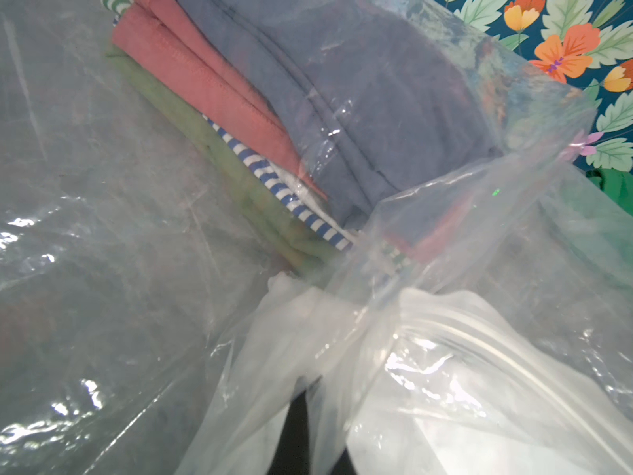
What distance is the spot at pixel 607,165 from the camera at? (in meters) ~0.420m
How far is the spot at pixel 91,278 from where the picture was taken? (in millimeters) ~145mm
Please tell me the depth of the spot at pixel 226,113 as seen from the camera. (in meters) ~0.174m
